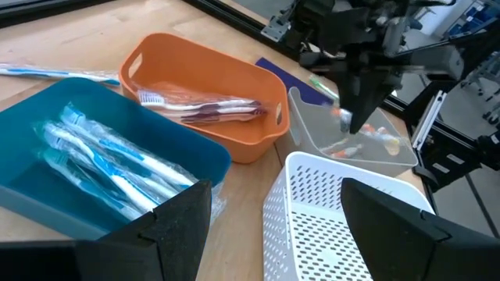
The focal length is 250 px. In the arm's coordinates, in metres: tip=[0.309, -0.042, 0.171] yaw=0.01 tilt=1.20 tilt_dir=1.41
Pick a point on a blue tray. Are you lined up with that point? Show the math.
Blue tray: at (102, 156)
Spot straight below the gripper: below the image
Error right in the image ~ -0.099 m
Error up in the image ~ 0.081 m
Image right, in the arm's axes = (cos(yaw), sin(yaw)) = (cos(0.01), sin(0.01)) = (1.000, 0.010)
Image up, in the arm's axes = (-sin(yaw), cos(yaw)) = (-0.010, 1.000)
Move = error right * image right + error up * image up = -0.099 * (1.000, 0.010) + 0.081 * (-0.010, 1.000) = (-0.100, 0.080) m
New position = tip + move = (0.309, -0.042) + (-0.100, 0.080) = (0.209, 0.038) m
Distance to move = sqrt((-0.100)**2 + 0.080**2) = 0.128 m
Lined up (within 0.02 m)? 0.128 >= 0.02, so no
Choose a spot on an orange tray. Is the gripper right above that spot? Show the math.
Orange tray: at (205, 109)
Spot straight below the gripper: below the image
Error right in the image ~ -0.023 m
Error up in the image ~ 0.215 m
Image right, in the arm's axes = (cos(yaw), sin(yaw)) = (cos(0.01), sin(0.01)) = (1.000, 0.010)
Image up, in the arm's axes = (-sin(yaw), cos(yaw)) = (-0.010, 1.000)
Move = error right * image right + error up * image up = -0.023 * (1.000, 0.010) + 0.215 * (-0.010, 1.000) = (-0.025, 0.215) m
New position = tip + move = (0.309, -0.042) + (-0.025, 0.215) = (0.284, 0.173) m
Distance to move = sqrt((-0.025)**2 + 0.215**2) = 0.216 m
Lined up (within 0.02 m)? 0.216 >= 0.02, so no
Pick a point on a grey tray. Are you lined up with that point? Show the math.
Grey tray: at (367, 140)
Spot straight below the gripper: below the image
Error right in the image ~ 0.253 m
Error up in the image ~ 0.250 m
Image right, in the arm's axes = (cos(yaw), sin(yaw)) = (cos(0.01), sin(0.01)) = (1.000, 0.010)
Image up, in the arm's axes = (-sin(yaw), cos(yaw)) = (-0.010, 1.000)
Move = error right * image right + error up * image up = 0.253 * (1.000, 0.010) + 0.250 * (-0.010, 1.000) = (0.251, 0.253) m
New position = tip + move = (0.309, -0.042) + (0.251, 0.253) = (0.560, 0.211) m
Distance to move = sqrt(0.251**2 + 0.253**2) = 0.356 m
Lined up (within 0.02 m)? 0.356 >= 0.02, so no
